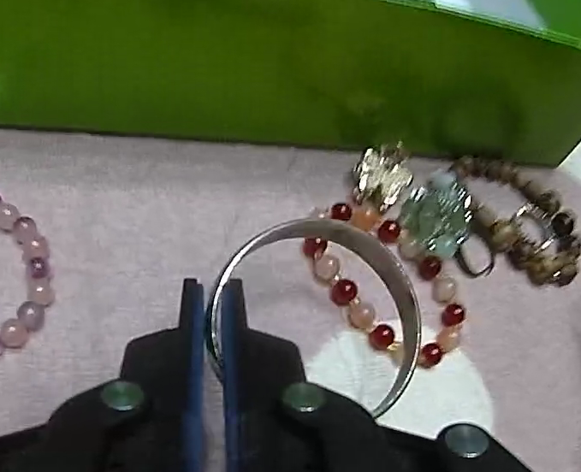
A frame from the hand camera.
Point to a green box, then give the depth in centimeters.
Answer:
column 252, row 44, 15 cm
